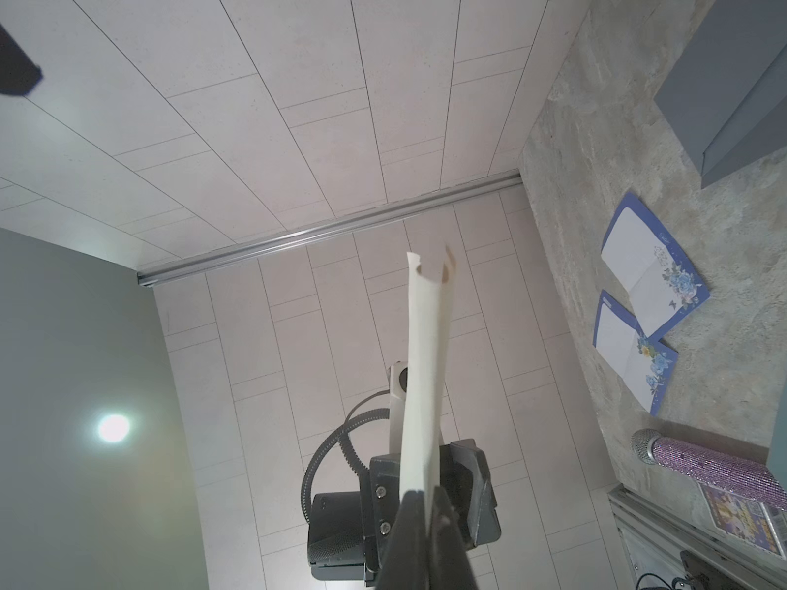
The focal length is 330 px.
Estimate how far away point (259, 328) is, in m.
0.79
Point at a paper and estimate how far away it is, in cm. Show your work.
Pixel: (642, 254)
Edge pixels: (614, 214), (681, 319)
Size in pixels = √((681 − 614)² + (319 − 214)²) = 125 px
Actual size ≈ 17.0 cm
Depth = focal length × actual size ÷ size in pixels = 330 × 17.0 ÷ 125 = 44.9 cm
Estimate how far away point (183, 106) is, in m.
0.42
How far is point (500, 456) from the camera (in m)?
0.76
